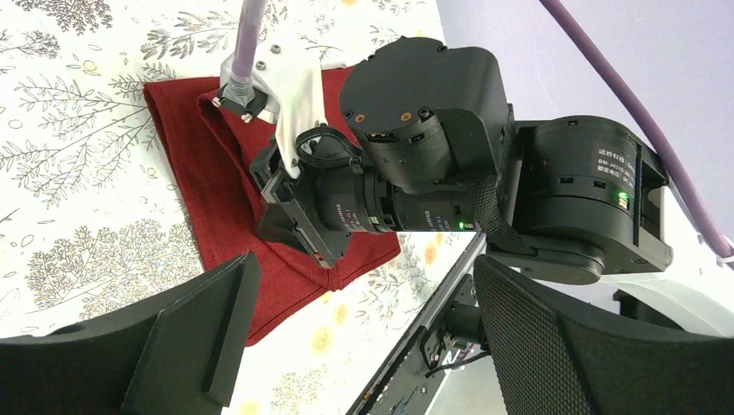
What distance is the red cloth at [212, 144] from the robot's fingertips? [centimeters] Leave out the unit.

23.8

